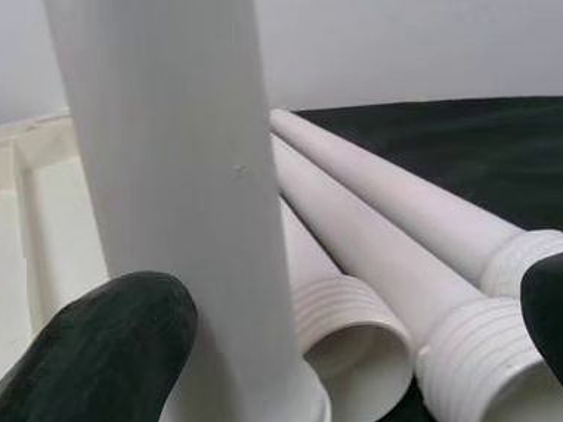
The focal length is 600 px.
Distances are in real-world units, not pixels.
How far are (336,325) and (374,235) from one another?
3.40 inches

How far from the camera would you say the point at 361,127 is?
56.2cm

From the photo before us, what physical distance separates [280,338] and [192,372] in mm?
17

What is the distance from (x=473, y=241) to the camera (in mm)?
257

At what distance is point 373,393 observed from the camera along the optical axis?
0.219 m

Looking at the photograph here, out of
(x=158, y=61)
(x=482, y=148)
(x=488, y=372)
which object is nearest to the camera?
(x=158, y=61)

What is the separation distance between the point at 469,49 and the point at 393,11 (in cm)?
8.1

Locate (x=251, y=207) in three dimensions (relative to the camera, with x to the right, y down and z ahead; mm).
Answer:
(-5, -1, 102)

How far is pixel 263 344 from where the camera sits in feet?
0.361

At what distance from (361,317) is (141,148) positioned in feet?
0.396

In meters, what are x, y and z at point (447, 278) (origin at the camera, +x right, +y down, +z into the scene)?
(0.064, 0.026, 0.224)

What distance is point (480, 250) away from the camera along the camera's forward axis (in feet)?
0.821

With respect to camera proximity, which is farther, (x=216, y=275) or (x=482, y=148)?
(x=482, y=148)

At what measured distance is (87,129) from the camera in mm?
98

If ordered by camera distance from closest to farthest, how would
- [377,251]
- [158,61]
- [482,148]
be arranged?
[158,61]
[377,251]
[482,148]

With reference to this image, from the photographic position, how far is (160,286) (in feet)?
0.306

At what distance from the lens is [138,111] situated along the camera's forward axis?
9.2cm

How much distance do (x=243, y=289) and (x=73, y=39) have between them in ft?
0.159

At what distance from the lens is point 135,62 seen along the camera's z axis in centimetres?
9.0

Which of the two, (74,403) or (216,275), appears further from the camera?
(216,275)

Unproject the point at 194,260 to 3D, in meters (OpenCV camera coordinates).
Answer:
(-0.014, 0.008, 0.100)

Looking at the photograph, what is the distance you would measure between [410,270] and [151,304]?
165 millimetres

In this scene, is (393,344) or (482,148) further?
(482,148)
